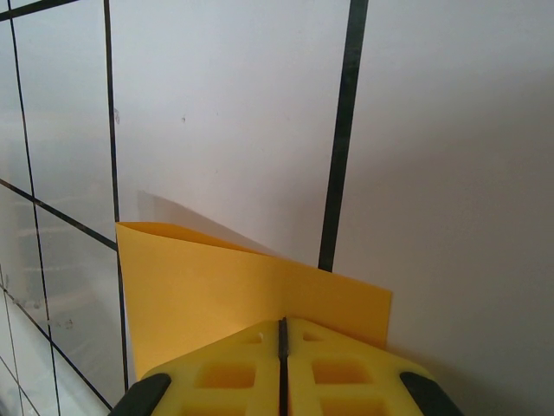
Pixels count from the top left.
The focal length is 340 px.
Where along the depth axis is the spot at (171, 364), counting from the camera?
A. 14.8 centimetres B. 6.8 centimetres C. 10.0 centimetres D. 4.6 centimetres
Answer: B.
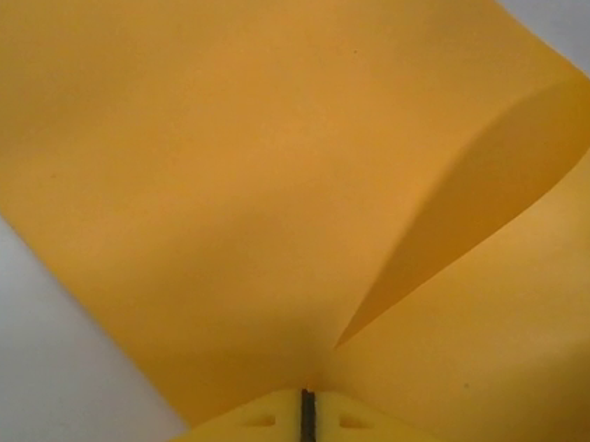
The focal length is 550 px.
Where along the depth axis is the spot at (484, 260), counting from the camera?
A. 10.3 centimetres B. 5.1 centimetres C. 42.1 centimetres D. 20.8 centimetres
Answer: A.
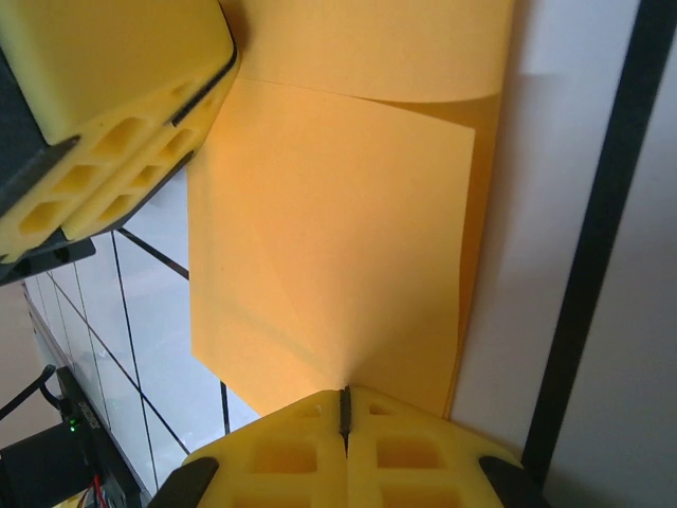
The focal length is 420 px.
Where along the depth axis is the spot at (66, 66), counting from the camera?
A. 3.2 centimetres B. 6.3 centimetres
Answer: B.
